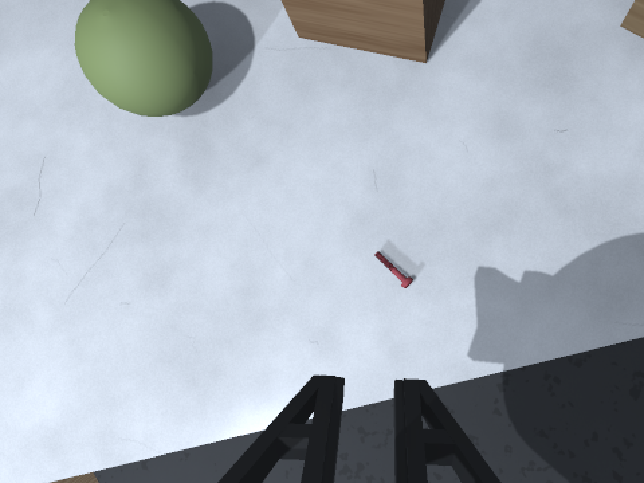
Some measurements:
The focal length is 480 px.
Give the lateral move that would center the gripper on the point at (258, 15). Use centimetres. 6.4 cm to the left
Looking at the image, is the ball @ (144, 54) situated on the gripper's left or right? Left
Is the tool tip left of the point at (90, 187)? Nope
